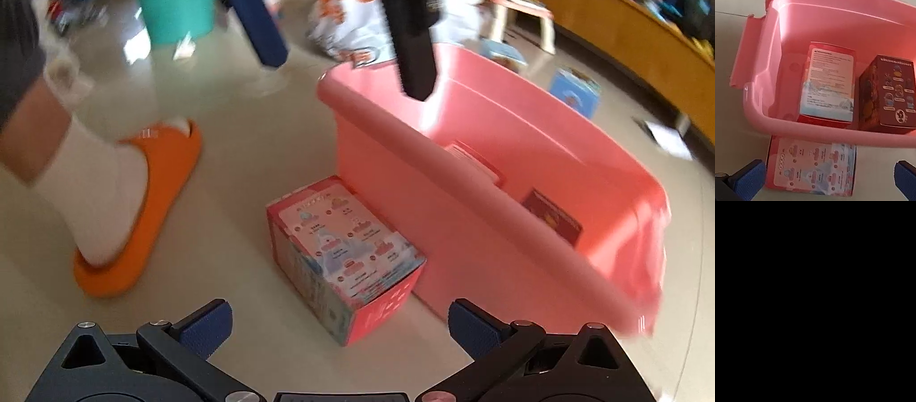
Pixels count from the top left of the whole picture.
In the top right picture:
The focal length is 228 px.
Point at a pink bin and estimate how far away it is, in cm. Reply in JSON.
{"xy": [897, 16], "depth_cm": 28.0}
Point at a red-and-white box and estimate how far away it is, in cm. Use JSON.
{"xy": [827, 87], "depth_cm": 29.6}
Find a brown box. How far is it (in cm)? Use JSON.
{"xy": [890, 92], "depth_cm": 29.1}
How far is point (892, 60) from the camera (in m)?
0.304
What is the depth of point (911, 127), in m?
0.282
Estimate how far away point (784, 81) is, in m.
0.335
